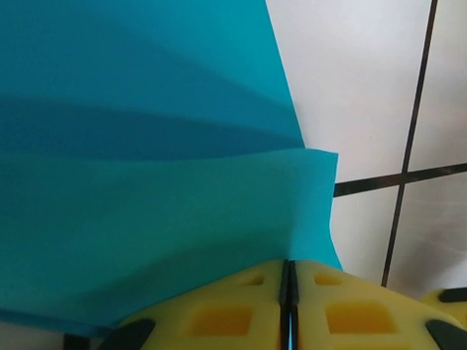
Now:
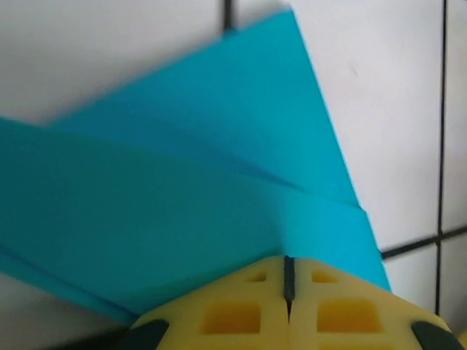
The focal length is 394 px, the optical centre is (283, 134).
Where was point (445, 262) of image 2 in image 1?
[405, 206]
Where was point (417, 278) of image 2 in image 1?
[370, 221]
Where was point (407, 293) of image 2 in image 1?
[355, 237]
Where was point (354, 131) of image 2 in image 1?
[310, 26]
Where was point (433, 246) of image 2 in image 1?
[394, 187]
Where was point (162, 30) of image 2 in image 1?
out of view
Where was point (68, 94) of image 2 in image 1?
out of view
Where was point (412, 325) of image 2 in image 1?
on the gripper
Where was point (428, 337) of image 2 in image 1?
on the gripper
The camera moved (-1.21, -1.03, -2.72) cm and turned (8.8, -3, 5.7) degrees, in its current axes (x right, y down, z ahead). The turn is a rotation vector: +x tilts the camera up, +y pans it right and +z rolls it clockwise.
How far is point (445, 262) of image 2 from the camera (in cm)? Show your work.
Match in image 1: (405, 206)
Lens distortion: small
Without the rotation = (405, 206) rotated by (-8.8, 3, -5.7) degrees = (443, 258)
Disparity in y = 258 − 262 = -4 px, too small to triangulate
Depth by eye ≈ 15.6 cm
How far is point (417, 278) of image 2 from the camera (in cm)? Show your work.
Match in image 1: (370, 221)
Lens distortion: small
Without the rotation = (370, 221) rotated by (-8.8, 3, -5.7) degrees = (408, 278)
Disparity in x = 408 − 417 = -9 px, too small to triangulate
Depth by eye ≈ 14.2 cm
